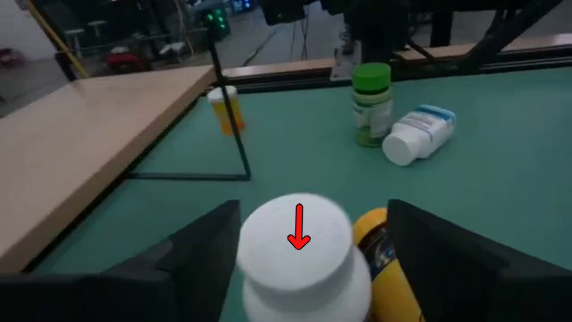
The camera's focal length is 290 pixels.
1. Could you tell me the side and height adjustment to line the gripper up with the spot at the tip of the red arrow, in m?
0.006 m to the left, 0.018 m down
